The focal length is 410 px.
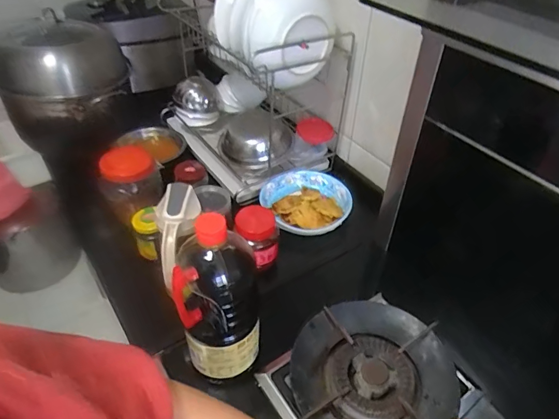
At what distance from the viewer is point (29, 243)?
1.56m

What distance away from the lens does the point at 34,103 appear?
93.7cm

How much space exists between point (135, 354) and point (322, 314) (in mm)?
352

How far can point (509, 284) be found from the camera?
71.3cm

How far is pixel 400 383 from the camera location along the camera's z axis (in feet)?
1.95

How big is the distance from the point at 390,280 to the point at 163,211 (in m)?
0.47

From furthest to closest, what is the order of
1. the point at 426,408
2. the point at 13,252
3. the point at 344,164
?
1. the point at 13,252
2. the point at 344,164
3. the point at 426,408

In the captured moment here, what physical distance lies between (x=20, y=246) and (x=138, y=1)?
3.350 feet

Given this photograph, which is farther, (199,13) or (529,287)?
(199,13)

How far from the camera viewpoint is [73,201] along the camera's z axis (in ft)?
4.73

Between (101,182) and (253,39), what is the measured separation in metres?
0.40

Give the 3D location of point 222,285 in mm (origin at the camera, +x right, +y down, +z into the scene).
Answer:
(-67, 90, 494)

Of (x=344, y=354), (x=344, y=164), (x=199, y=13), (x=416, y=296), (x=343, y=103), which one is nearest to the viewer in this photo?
(x=344, y=354)

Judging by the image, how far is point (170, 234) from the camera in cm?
61.7

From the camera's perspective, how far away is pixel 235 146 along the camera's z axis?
96.2 cm

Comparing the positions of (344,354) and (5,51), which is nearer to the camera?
(344,354)

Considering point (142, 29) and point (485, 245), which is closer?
point (485, 245)

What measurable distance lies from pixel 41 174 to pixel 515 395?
4.207 ft

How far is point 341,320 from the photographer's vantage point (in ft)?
2.18

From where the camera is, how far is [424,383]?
1.952 feet

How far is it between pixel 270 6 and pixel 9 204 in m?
1.16

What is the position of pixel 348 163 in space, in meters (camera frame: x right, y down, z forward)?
(0.172, -0.114, 0.996)

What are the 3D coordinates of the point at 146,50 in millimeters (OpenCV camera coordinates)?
(-378, -457, 1192)
